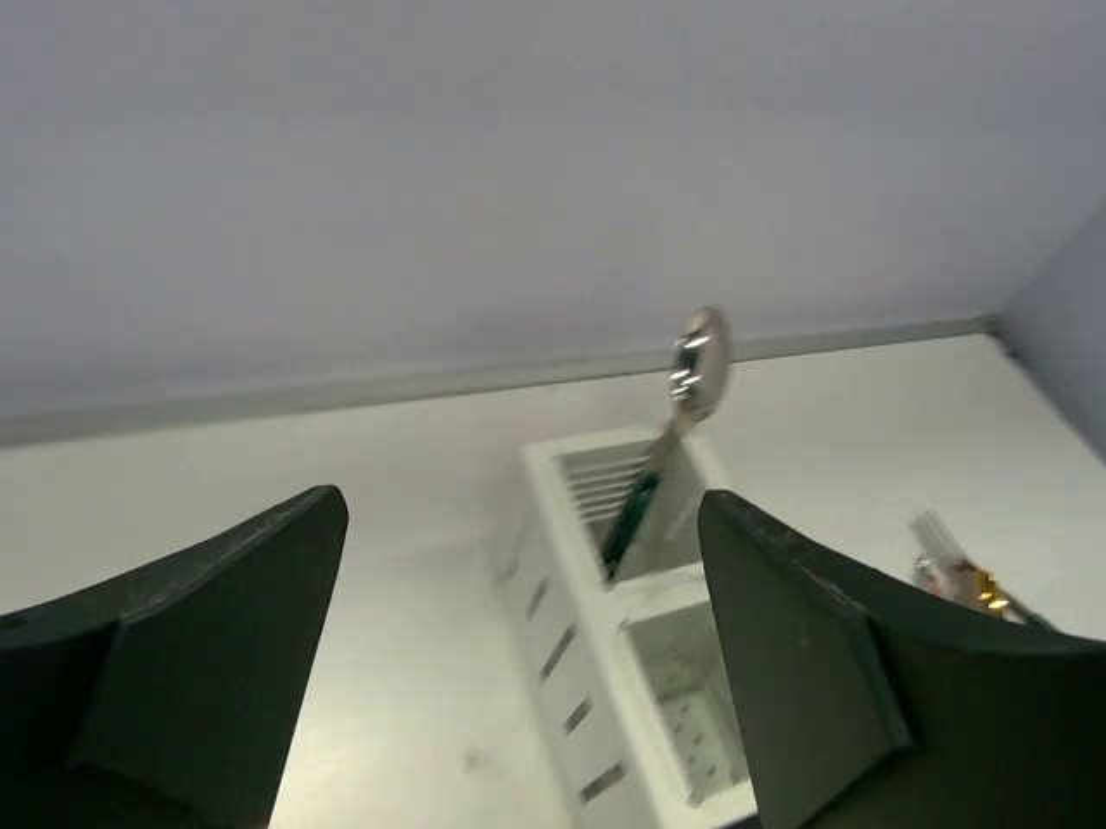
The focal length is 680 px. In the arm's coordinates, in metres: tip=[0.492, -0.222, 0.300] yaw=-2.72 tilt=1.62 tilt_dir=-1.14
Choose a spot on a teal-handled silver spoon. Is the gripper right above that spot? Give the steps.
Teal-handled silver spoon: pixel (695, 370)
Where the gripper would land: (430, 805)
Offset right in the image ≈ 0.103 m
Offset up in the image ≈ 0.168 m
Image right, in the arm's axes = (cos(yaw), sin(yaw)) = (cos(-2.72), sin(-2.72)) = (-0.912, -0.409)
Image up, in the arm's axes = (-sin(yaw), cos(yaw)) = (0.409, -0.912)
Move = offset right × image right + offset up × image up = 0.103 × (-0.912, -0.409) + 0.168 × (0.409, -0.912) = (-0.025, -0.195) m
New position = tip + move = (0.492, -0.222) + (-0.025, -0.195) = (0.467, -0.417) m
Distance to move = √((-0.025)² + (-0.195)²) = 0.197 m
Lined up (within 0.02 m)? 0.197 ≥ 0.02, so no
